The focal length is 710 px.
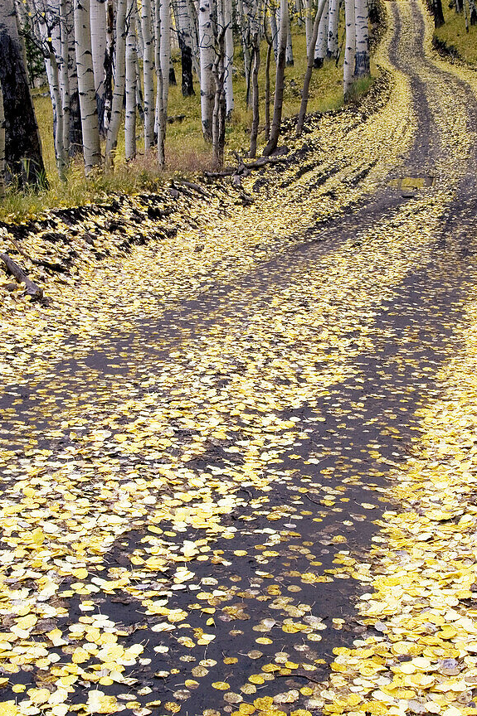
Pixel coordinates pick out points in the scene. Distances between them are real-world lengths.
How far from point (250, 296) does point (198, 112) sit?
19676mm

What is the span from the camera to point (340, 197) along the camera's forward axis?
55.5ft

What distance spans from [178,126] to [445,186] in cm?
1181

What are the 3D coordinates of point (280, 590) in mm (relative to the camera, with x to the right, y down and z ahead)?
(248, 1360, 4160)

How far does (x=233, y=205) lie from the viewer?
15321 millimetres

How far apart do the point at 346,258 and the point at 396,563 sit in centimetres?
836

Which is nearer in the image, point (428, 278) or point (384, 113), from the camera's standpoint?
point (428, 278)

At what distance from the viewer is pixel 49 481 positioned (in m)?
5.05

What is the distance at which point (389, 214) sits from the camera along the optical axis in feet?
50.6

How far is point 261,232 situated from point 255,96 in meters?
6.36

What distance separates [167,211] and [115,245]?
2.35m

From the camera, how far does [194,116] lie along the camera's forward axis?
2708 cm

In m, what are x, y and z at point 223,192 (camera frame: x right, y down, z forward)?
(-0.33, -3.63, 15.68)

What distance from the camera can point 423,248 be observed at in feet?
42.3

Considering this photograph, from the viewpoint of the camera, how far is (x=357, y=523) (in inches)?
193

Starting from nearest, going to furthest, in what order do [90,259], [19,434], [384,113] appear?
[19,434]
[90,259]
[384,113]

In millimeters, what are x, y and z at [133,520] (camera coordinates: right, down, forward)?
(-690, 1072, 4740)

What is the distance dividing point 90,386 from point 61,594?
9.76 feet

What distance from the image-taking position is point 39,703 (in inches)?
126

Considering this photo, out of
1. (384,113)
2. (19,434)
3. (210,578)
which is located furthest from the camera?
(384,113)

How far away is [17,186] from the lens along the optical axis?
11346 mm

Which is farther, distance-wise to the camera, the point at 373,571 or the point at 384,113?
the point at 384,113

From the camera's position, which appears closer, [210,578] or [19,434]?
[210,578]
